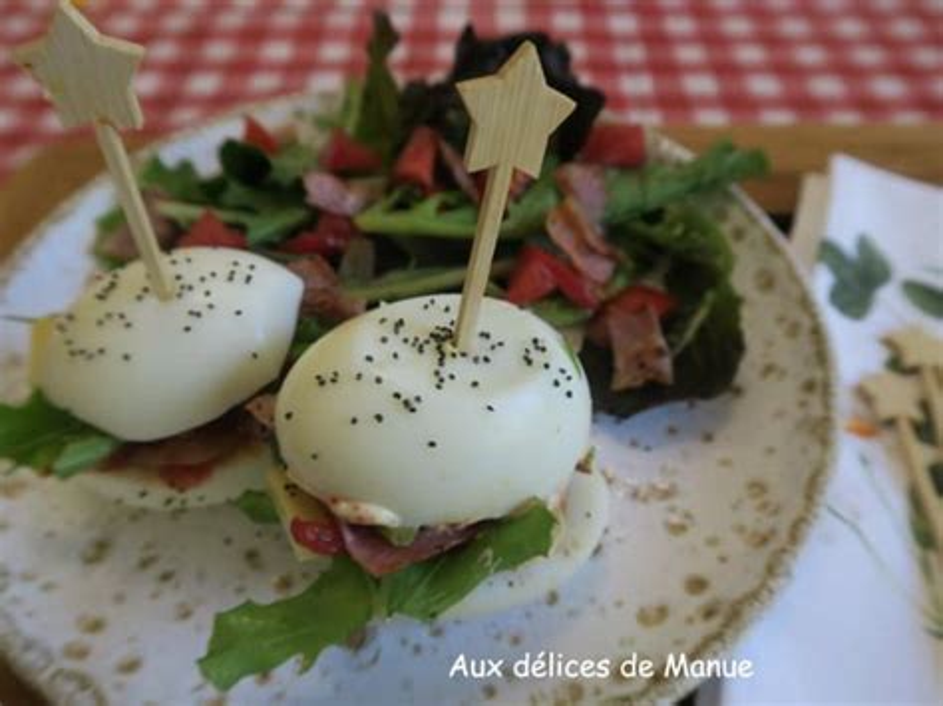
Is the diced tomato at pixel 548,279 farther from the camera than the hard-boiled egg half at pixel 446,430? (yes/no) yes
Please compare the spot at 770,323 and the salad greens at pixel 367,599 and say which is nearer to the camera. the salad greens at pixel 367,599
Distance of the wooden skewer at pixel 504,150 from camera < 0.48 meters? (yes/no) yes
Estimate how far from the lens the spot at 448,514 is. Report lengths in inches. ~10.3 inches
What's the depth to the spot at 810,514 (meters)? ~0.295 meters
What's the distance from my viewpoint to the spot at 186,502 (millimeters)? ~296 millimeters
